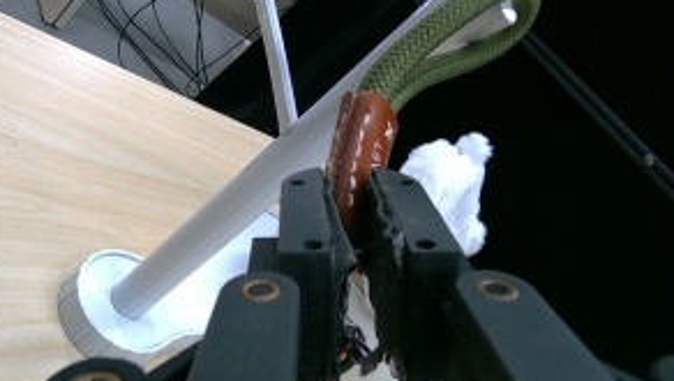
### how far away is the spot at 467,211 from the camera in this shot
32.9 cm

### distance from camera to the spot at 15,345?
19.4 cm

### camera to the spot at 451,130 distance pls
119.6 cm

